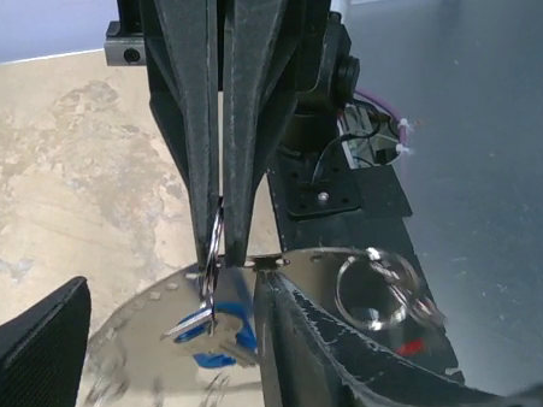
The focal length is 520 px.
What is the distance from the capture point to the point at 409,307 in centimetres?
43.9

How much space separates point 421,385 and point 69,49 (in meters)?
0.777

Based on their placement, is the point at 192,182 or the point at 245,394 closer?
the point at 192,182

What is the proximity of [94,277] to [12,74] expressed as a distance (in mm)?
370

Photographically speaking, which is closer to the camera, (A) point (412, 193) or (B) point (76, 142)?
(A) point (412, 193)

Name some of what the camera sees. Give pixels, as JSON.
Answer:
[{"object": "red tag", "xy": [408, 347]}, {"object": "blurred keyring", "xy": [213, 260]}, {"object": "blue-tagged key", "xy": [230, 325]}]

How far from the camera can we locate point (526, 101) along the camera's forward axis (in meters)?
0.597

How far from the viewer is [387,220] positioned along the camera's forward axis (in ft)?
1.627

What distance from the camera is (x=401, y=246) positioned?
18.81 inches

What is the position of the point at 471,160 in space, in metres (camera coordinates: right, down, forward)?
(0.195, -0.043, 0.542)

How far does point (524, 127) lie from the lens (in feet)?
1.874

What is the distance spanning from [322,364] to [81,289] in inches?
2.84

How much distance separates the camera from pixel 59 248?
0.484 m

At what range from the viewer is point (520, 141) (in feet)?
1.830

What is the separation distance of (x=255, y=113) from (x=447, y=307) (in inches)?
13.98

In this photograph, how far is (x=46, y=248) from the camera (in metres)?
0.483

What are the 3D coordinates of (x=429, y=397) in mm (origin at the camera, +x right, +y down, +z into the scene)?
(21, 27, 74)

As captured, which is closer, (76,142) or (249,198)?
(249,198)
